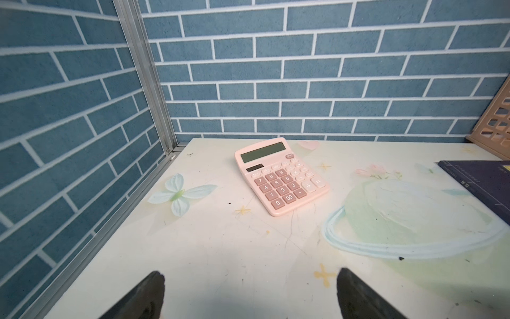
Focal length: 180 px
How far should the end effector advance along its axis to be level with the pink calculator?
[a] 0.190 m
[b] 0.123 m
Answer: a
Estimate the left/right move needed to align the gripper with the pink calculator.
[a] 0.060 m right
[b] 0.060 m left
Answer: a
